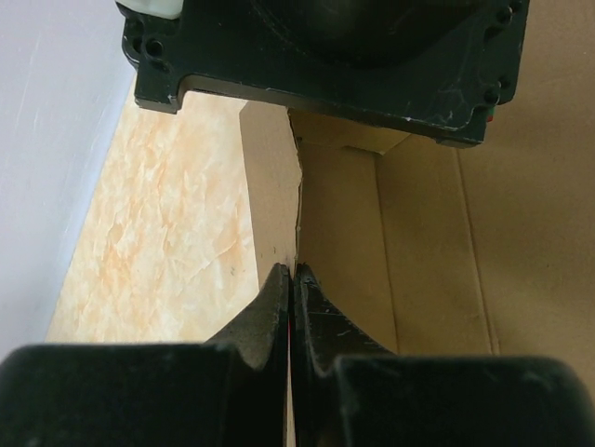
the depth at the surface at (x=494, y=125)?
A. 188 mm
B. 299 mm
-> A
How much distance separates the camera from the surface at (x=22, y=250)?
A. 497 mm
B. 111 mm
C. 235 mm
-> A
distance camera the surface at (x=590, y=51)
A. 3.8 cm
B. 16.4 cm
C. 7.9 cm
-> B
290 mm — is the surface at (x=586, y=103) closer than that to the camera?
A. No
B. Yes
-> B
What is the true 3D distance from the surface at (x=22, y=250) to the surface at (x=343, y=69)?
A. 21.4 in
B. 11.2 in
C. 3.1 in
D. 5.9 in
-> A
